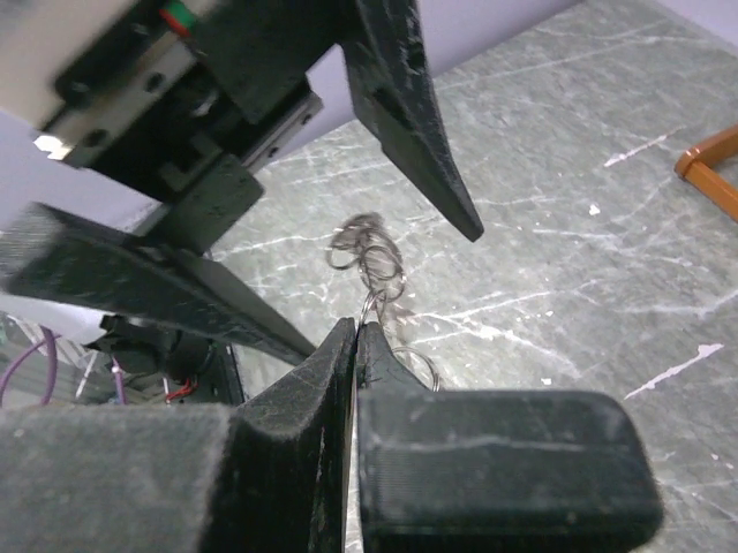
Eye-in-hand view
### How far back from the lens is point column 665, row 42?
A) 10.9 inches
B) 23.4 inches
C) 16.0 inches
B

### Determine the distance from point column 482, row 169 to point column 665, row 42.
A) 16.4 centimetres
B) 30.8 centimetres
B

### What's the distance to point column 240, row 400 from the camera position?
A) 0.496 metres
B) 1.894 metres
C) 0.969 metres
A

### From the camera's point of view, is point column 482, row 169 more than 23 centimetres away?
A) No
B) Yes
B

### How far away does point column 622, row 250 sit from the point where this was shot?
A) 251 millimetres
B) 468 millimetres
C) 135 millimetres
B

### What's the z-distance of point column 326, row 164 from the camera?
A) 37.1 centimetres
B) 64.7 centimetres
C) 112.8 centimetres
B

